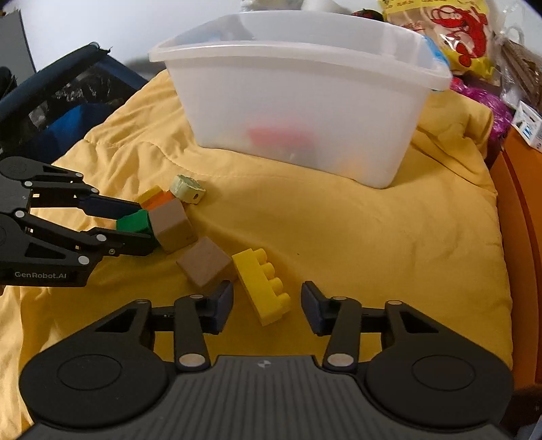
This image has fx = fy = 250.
The yellow brick at (x=263, y=286) and the spot at pixel (x=169, y=98): which one is nearer to the camera? the yellow brick at (x=263, y=286)
Given the spot at pixel (x=324, y=302) and the spot at pixel (x=262, y=214), return the one farther from the camera. the spot at pixel (x=262, y=214)
What distance separates the yellow brick at (x=263, y=286) from the spot at pixel (x=161, y=179) in millimeters? 171 mm
distance camera the spot at pixel (x=468, y=305)
(in millimeters) 148 mm
Relative to the camera, is the spot at pixel (x=431, y=248) nearer than the spot at pixel (x=161, y=179)? yes
Distance from the spot at pixel (x=169, y=98) to the spot at pixel (x=233, y=126) in millimeters? 220 mm
